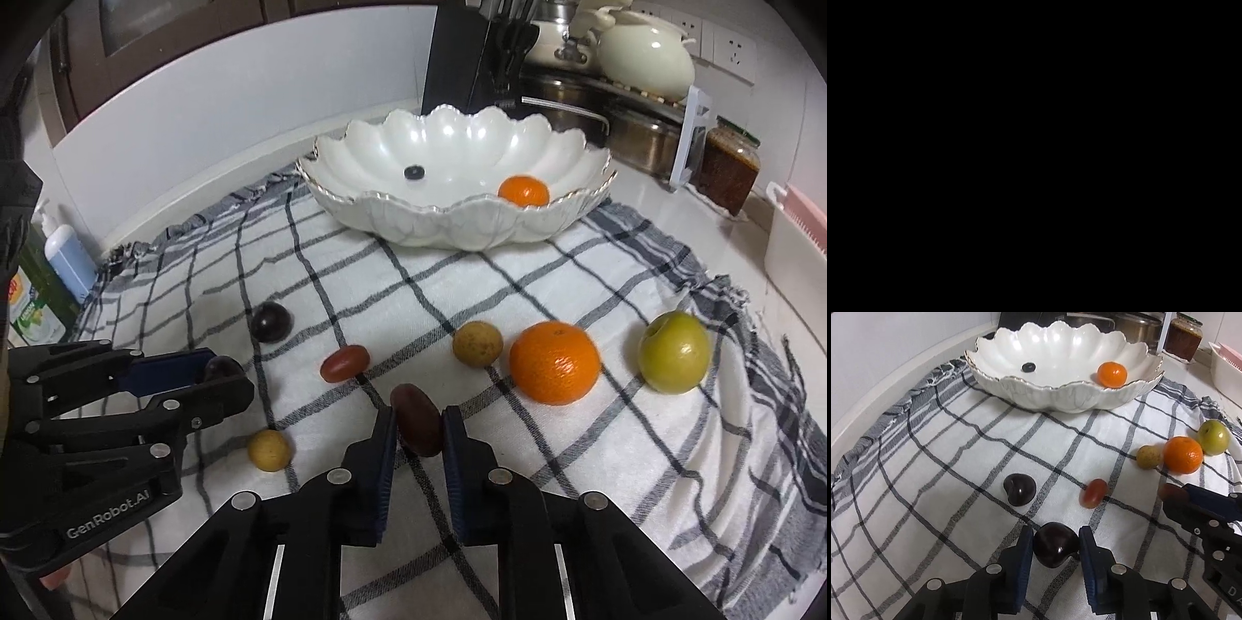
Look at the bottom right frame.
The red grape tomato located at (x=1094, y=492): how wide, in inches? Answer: 0.8
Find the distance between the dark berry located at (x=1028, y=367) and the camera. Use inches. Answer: 11.2
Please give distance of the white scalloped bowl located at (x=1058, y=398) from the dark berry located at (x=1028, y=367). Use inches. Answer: 5.9
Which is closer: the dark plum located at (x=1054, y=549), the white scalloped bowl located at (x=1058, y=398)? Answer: dark plum
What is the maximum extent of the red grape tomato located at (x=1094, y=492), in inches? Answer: 1.2
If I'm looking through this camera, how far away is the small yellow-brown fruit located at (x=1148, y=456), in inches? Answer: 7.4
